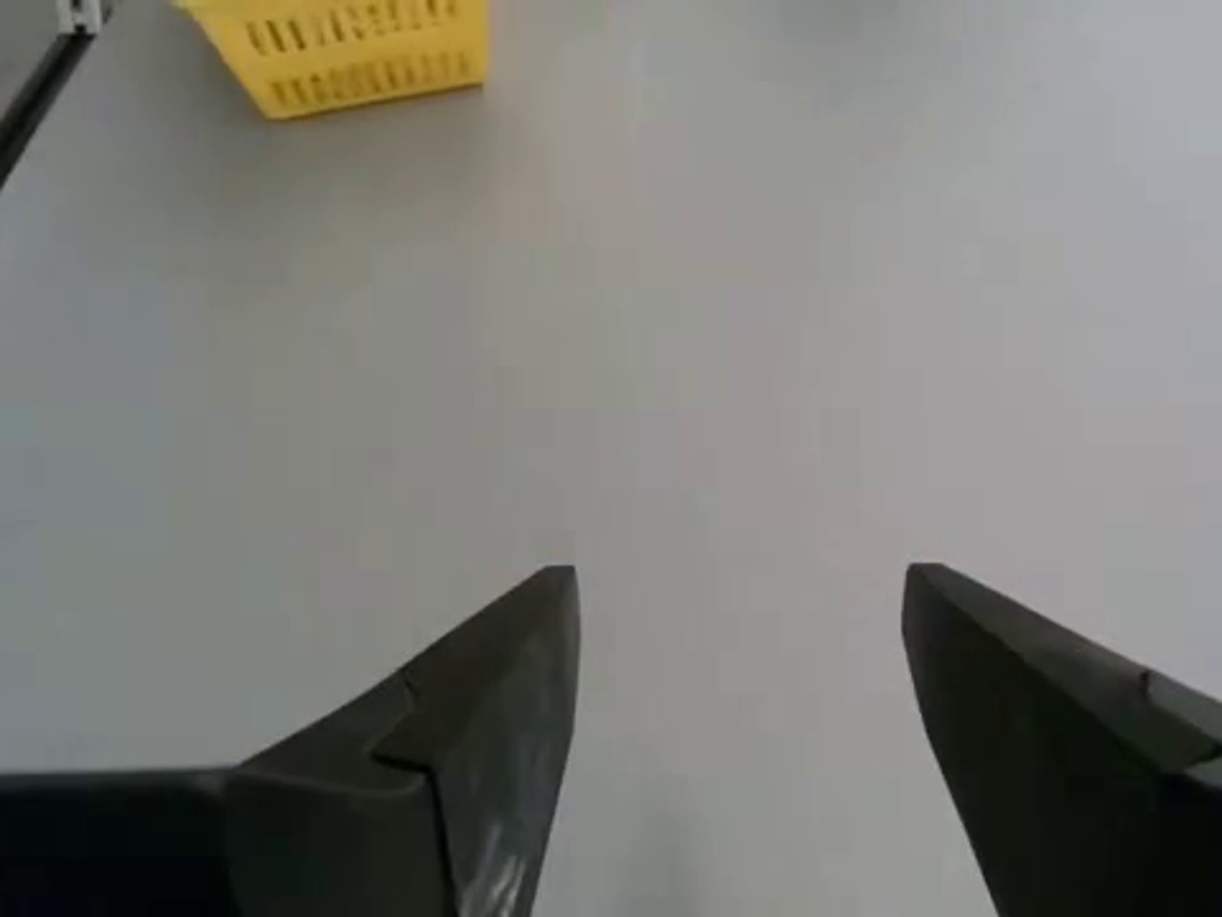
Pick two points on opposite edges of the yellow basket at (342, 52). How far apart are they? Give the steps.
Real size ≈ 9.4 cm
Edges: (222, 59), (487, 59)
Size in the image = 487 - 222 = 265 px
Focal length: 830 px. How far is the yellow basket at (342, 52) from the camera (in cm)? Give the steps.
Depth = focal length · real size / size in the image = 830 · 9.4 / 265 = 29.4 cm
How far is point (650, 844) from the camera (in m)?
0.186
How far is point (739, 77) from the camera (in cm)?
33.6
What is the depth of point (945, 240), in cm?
28.9
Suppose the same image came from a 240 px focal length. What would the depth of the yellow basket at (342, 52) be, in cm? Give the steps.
Depth = focal length · real size / size in the image = 240 · 9.4 / 265 = 8.5 cm
